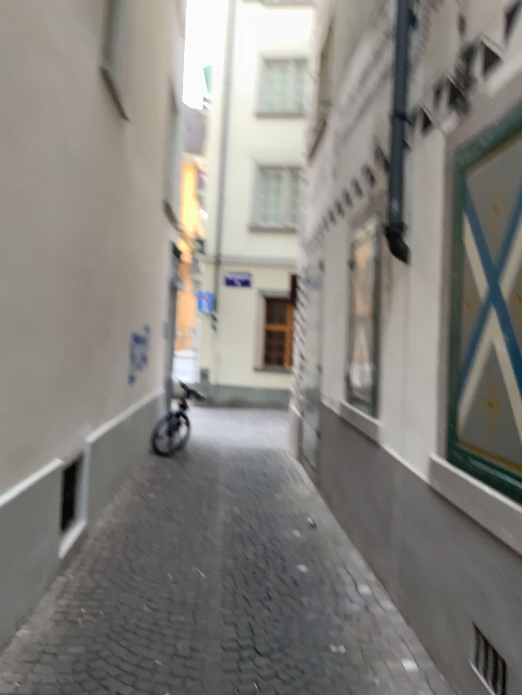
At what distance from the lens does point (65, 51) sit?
3.42 metres

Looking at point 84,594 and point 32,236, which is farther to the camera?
point 84,594

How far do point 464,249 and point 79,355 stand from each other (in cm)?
265

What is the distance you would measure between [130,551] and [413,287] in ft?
8.74

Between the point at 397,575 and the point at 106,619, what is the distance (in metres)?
1.69

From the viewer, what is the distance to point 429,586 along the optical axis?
296cm

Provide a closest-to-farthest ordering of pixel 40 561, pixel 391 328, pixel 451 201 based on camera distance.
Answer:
pixel 451 201
pixel 40 561
pixel 391 328

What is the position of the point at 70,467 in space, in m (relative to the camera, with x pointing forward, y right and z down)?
(4.01, -1.31, 0.83)

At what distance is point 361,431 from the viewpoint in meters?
4.53

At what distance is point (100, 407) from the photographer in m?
4.86

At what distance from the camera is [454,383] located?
9.09 feet

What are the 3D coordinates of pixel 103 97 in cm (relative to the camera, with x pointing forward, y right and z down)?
(457, -124, -193)

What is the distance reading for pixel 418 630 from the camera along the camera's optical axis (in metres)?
3.11

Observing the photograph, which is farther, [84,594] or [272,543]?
[272,543]

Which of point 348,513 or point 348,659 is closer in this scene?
point 348,659

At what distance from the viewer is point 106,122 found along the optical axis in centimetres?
470

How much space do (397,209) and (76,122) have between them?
2.07 m

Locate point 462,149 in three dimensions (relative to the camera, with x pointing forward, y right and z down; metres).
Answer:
(2.66, 0.91, -0.89)

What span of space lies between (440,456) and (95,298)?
285 cm

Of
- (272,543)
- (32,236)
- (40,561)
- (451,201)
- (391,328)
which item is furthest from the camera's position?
(272,543)

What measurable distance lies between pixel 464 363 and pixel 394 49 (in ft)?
7.02

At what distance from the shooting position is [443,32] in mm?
2982

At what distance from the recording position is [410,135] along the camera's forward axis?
135 inches
